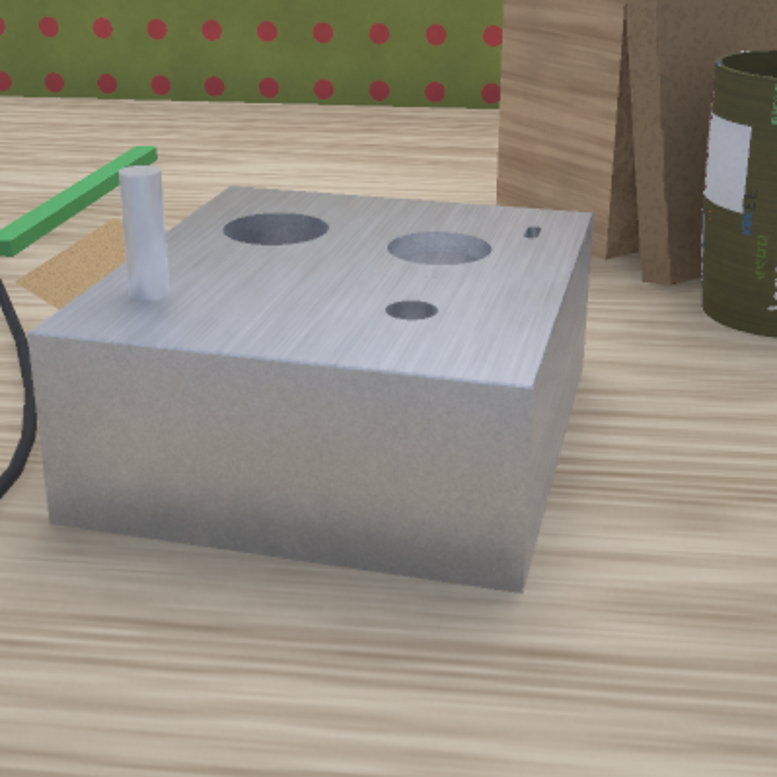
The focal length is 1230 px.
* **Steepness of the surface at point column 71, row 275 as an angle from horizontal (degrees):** 21 deg
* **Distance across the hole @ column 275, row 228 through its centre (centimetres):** 3.4cm
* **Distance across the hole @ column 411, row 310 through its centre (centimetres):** 1.4cm
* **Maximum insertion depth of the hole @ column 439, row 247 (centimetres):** 0.7cm
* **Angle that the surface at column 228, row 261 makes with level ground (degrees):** 0 deg
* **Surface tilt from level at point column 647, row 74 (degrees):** 90 deg
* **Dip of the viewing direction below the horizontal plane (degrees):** 25 deg
